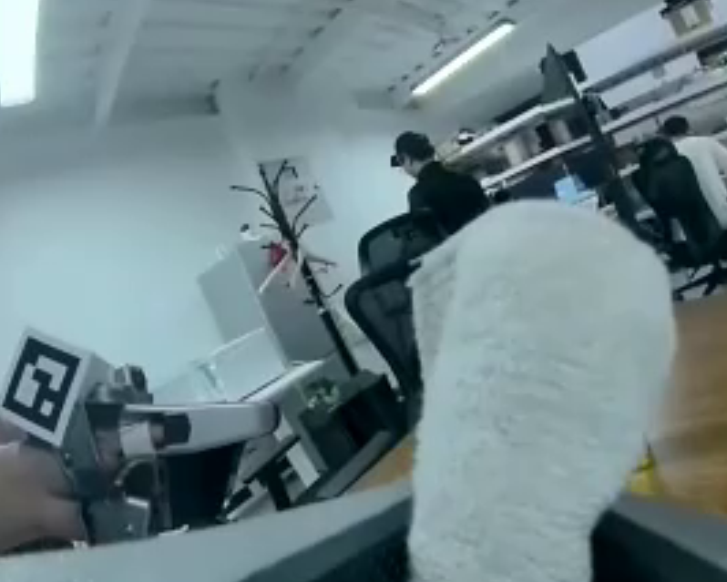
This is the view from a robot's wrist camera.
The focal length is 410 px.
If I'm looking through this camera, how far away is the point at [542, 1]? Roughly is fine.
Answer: 10 ft
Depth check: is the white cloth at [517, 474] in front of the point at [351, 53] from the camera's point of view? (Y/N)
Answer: Y
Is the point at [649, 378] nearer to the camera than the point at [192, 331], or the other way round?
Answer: the point at [649, 378]
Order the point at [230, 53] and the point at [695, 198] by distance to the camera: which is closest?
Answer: the point at [695, 198]
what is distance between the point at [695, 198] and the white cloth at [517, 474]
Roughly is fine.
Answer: 8 ft
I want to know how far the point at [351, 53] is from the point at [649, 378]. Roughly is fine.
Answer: 13 ft
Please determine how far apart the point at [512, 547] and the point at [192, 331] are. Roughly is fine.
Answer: 10 ft
